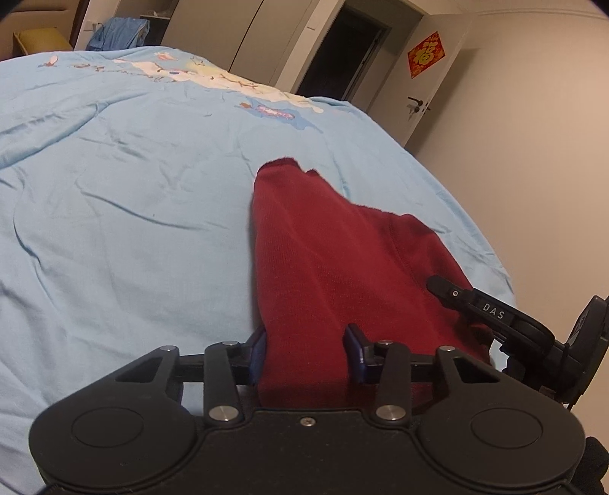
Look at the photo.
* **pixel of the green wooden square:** no green wooden square visible
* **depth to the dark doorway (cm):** 334.6
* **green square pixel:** no green square visible
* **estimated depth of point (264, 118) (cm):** 63.1
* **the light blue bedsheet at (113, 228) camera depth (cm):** 18.5
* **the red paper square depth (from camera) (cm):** 187.2
